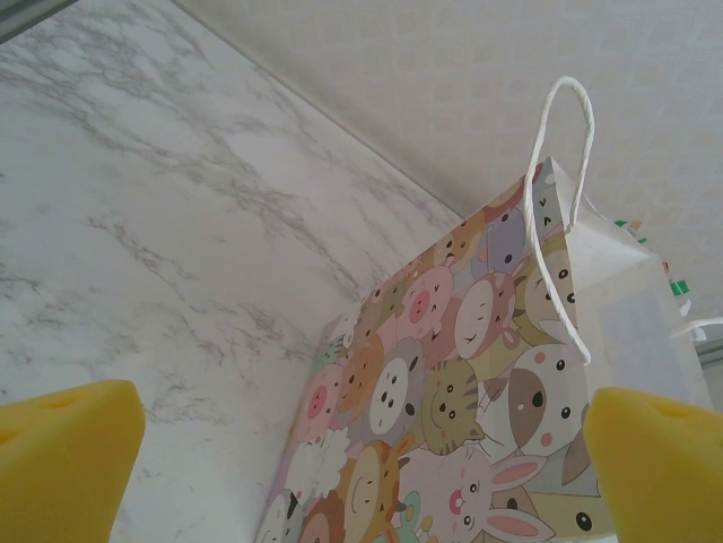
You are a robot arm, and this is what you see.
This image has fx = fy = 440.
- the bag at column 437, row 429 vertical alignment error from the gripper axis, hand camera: down: 4.2in
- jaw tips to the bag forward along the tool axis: 3.5in
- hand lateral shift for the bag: right: 1.5in
